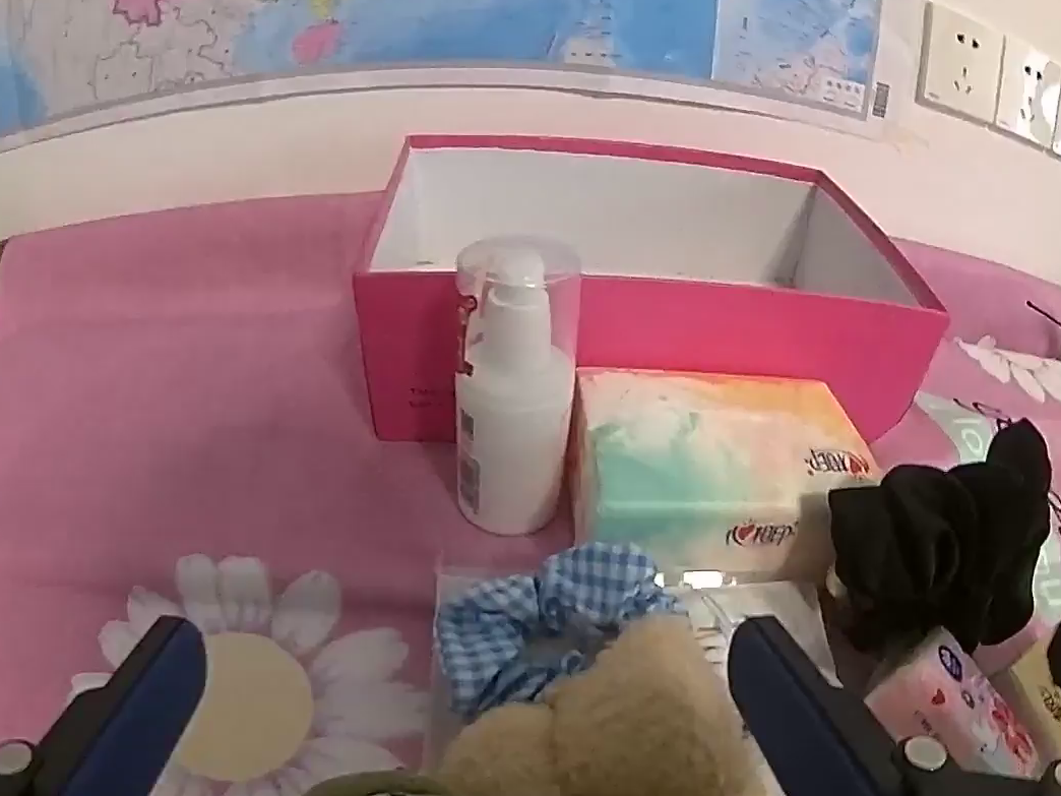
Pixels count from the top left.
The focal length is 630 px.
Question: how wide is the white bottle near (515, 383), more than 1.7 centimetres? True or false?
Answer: true

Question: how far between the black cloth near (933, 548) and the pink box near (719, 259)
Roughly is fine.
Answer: 30 centimetres

